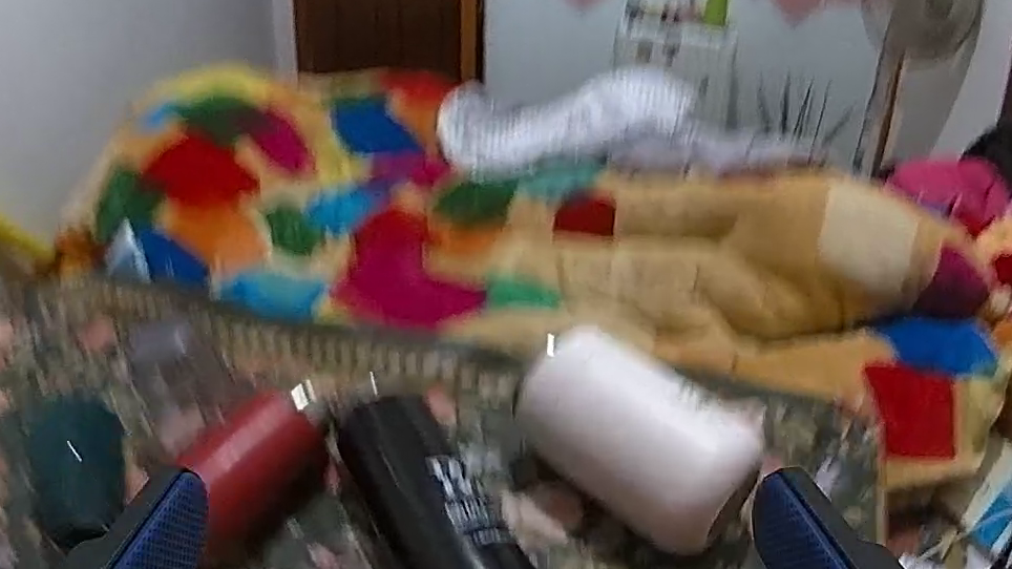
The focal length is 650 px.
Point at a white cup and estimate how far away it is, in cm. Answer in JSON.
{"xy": [638, 440], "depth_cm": 32.5}
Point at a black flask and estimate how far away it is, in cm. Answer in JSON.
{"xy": [465, 545], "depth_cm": 28.9}
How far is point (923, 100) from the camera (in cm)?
168.3
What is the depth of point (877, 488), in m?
0.413
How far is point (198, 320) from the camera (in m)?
0.653
